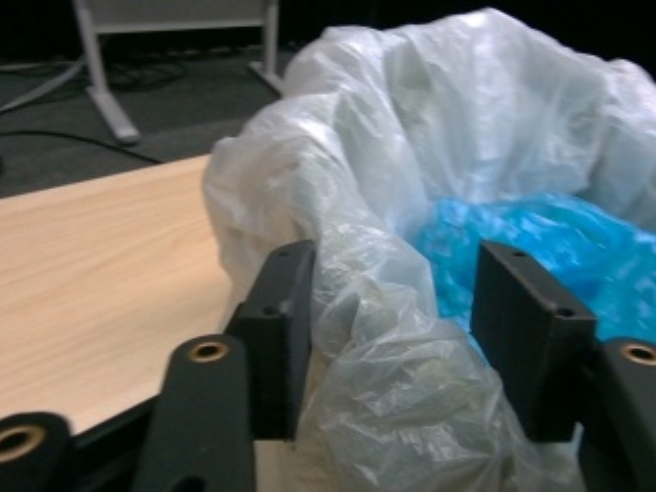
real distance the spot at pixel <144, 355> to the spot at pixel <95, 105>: 189.5 cm
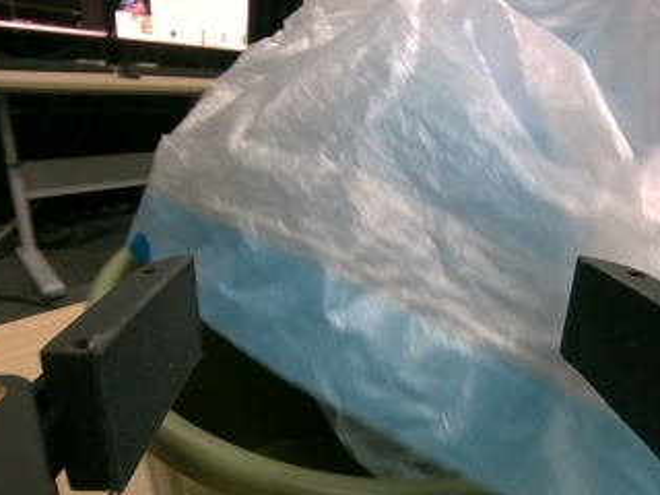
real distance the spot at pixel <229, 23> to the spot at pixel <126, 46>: 49.8 cm
